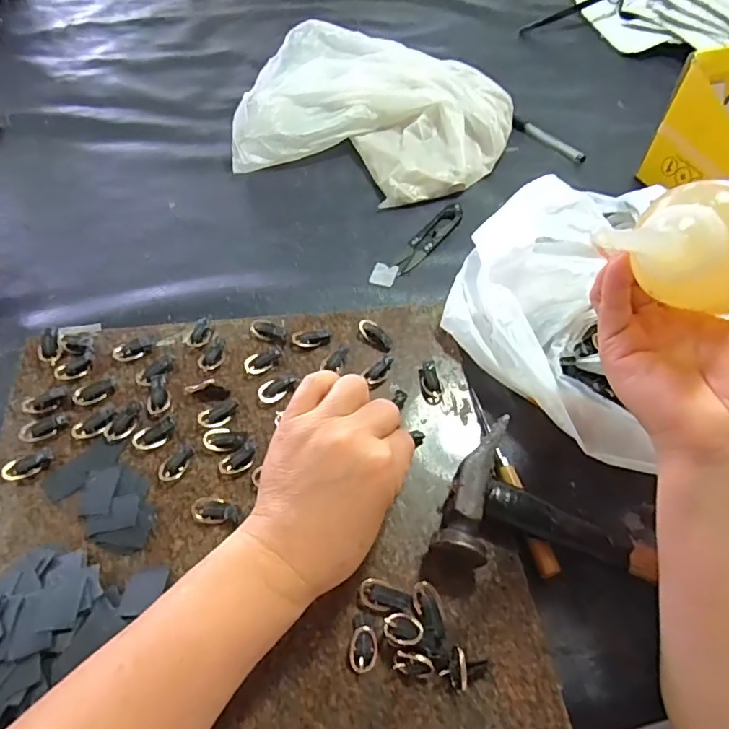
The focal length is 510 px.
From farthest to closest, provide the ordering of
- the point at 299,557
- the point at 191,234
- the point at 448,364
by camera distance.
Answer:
the point at 191,234
the point at 448,364
the point at 299,557

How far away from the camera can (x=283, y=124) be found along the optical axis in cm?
49.9

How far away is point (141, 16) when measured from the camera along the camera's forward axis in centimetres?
72.1

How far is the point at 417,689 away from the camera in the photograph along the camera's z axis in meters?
0.248

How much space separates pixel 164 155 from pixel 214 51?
9.09 inches

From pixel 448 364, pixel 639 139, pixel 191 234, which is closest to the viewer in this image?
pixel 448 364

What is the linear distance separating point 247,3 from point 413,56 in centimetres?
35.9

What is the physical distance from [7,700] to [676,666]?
307 millimetres

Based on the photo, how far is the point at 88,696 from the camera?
0.186m

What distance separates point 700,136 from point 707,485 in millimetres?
365

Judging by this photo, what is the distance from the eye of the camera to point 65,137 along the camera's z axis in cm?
53.9

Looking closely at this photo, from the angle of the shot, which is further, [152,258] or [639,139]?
[639,139]

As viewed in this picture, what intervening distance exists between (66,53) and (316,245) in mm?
481

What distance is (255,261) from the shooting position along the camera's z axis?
17.16 inches

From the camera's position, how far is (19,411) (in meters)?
0.321

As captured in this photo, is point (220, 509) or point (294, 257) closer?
point (220, 509)

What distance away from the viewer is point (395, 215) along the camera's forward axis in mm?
476

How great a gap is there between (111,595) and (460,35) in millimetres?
773

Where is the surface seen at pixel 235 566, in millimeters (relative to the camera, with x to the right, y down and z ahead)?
(-54, 85, 216)

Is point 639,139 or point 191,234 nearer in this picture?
point 191,234

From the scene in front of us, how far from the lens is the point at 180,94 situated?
0.603m

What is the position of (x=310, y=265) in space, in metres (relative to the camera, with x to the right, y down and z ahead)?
(-0.046, -0.083, 0.431)

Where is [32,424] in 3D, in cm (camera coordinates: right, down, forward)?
(-20.1, 3.7, 31.2)
